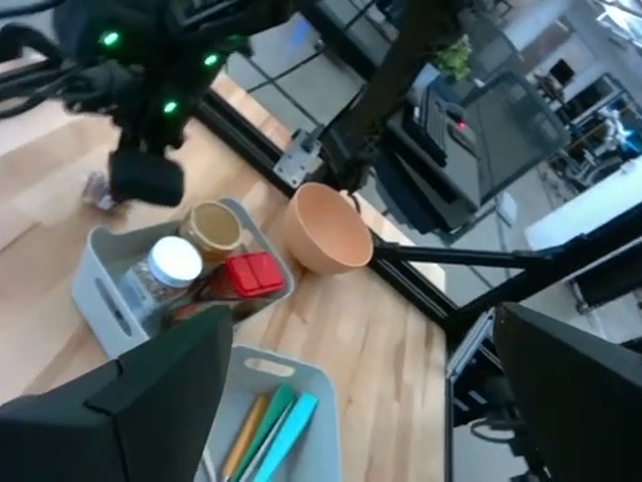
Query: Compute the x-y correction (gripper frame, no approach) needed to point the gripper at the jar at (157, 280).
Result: 0.153 m left / 0.097 m down
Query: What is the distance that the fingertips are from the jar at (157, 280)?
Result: 0.297 m
